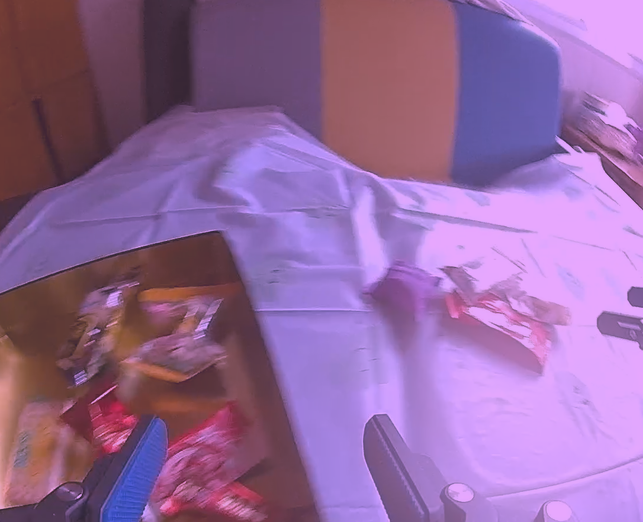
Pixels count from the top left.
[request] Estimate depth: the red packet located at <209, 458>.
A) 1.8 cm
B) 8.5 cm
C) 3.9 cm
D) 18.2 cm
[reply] D)
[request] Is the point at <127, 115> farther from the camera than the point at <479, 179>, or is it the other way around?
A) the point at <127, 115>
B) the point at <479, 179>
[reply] A)
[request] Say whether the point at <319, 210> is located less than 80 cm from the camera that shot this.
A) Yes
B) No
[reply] A)
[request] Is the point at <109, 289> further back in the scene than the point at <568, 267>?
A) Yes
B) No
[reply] B)
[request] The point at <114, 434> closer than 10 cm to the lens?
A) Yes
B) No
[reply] B)
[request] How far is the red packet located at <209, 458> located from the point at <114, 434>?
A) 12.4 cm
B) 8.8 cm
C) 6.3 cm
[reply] C)
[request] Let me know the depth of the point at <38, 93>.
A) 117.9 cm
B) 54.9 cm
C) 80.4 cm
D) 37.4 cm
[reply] C)
